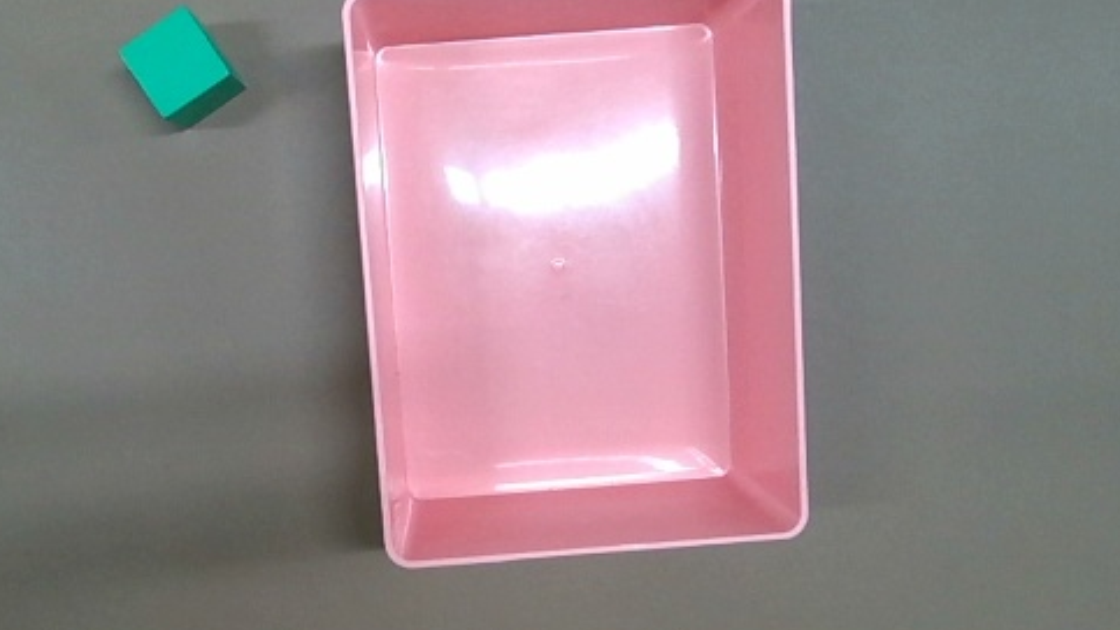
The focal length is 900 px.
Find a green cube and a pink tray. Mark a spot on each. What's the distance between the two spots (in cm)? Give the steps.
Green cube: at (175, 56), depth ≈ 52.7 cm
Pink tray: at (577, 138), depth ≈ 57.6 cm
Offset across the image ≈ 24.7 cm
Depth offset = 57.6 - 52.7 = 4.9 cm
Straight-line distance = sqrt(offset across the image^2 + depth offset^2) = sqrt(24.7^2 + 4.9^2) = 25.2 cm
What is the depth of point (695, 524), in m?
0.537
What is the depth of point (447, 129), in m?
0.576
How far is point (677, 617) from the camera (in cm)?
61.3
